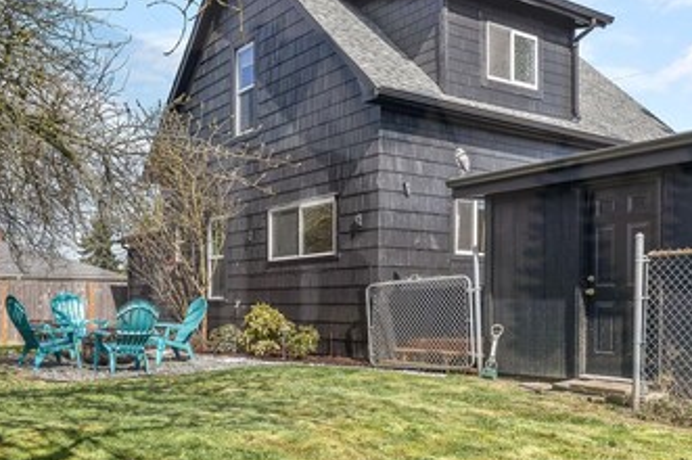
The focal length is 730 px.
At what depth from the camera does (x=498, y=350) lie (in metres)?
9.25

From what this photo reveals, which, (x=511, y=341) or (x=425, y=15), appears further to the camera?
(x=425, y=15)

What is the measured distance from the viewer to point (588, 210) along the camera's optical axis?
8.51 m

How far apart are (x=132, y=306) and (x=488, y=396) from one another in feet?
15.3

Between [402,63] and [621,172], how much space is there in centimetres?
487

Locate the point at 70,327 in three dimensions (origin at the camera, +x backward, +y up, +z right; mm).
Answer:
(-9594, -1304, -3708)

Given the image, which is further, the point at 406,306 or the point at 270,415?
the point at 406,306

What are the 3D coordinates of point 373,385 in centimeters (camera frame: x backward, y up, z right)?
(-776, -167, 28)

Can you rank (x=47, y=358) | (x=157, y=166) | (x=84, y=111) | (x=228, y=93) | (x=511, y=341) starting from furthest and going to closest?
(x=228, y=93) → (x=47, y=358) → (x=511, y=341) → (x=157, y=166) → (x=84, y=111)

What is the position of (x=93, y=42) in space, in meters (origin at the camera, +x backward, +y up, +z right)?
(-5.90, 1.53, -2.08)

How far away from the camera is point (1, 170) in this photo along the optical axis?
584 cm

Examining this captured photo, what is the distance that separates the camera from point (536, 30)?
13.0 m

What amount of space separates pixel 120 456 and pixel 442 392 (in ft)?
12.1

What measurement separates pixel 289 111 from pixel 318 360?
14.4 feet

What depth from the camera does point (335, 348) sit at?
1132cm

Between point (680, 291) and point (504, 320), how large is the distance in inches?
100

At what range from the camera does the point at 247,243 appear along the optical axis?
44.2ft

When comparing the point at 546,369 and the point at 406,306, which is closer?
the point at 546,369

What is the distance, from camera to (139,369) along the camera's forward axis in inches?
374

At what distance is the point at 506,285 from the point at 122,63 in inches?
213

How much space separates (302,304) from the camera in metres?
12.0

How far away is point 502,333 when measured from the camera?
923cm

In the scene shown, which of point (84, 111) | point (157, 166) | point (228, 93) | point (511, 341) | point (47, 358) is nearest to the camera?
point (84, 111)
